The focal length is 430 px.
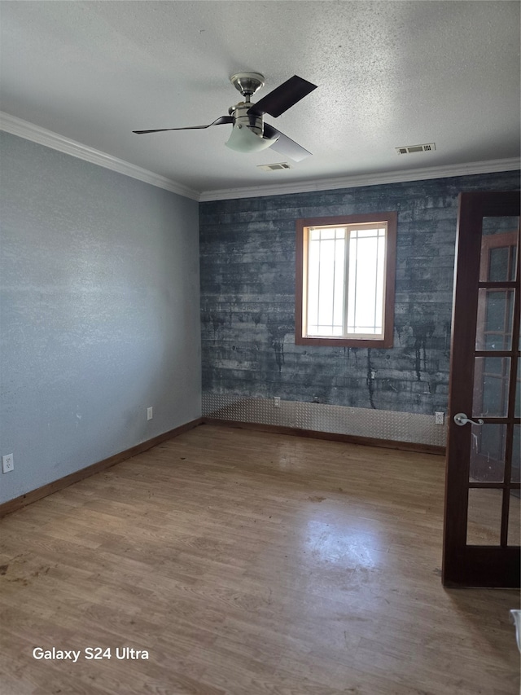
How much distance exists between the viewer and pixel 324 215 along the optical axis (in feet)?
15.0

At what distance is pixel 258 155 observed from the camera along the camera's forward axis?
364 centimetres

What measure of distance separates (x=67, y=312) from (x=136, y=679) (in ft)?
8.50

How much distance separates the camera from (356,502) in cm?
328

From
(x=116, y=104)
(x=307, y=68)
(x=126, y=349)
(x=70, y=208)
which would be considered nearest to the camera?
(x=307, y=68)

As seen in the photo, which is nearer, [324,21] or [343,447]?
[324,21]

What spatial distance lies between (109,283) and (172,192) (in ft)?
4.59

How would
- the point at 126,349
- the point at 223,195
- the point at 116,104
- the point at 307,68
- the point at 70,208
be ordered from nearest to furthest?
the point at 307,68
the point at 116,104
the point at 70,208
the point at 126,349
the point at 223,195

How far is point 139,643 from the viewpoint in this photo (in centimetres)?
190

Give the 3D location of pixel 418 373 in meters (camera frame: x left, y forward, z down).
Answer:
(-1.58, 4.32, 0.26)

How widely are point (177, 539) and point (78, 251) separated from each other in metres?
2.37

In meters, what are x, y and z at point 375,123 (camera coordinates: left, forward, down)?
(-0.80, 2.98, -1.55)

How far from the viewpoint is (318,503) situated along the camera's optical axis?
10.6 feet

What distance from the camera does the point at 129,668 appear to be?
1771mm

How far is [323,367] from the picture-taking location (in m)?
4.71

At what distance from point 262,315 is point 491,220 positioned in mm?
3069

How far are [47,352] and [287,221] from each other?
279 centimetres

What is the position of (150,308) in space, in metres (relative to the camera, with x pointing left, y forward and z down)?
(1.12, 4.39, -0.40)

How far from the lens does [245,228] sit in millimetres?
4918

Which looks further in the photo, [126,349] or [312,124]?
[126,349]

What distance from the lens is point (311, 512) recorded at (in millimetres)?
3115

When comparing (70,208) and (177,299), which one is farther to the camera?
(177,299)

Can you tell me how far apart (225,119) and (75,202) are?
5.67 feet
